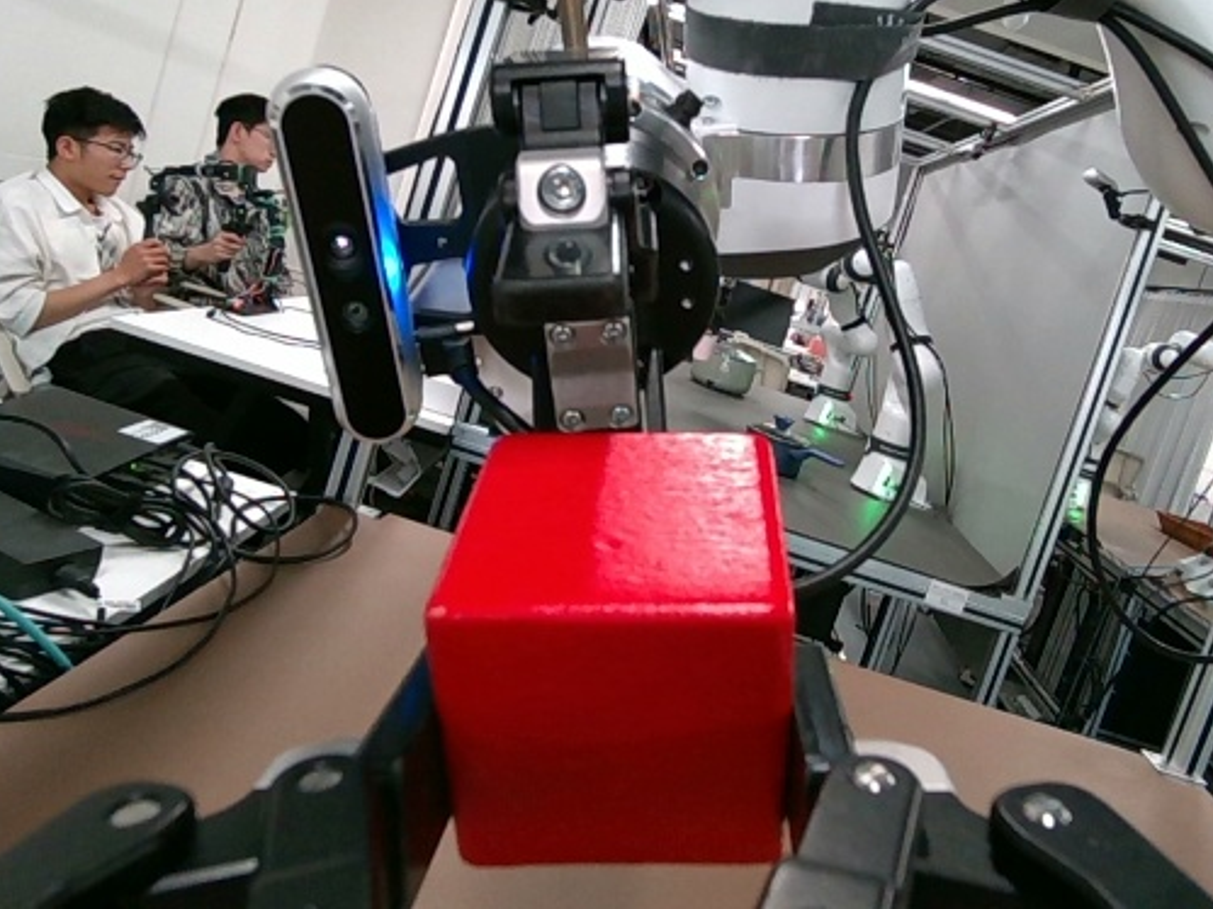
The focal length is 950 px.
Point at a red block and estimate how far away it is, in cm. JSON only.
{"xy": [611, 603], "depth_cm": 12.3}
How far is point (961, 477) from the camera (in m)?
2.476
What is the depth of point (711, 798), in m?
0.133
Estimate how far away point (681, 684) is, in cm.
12.5
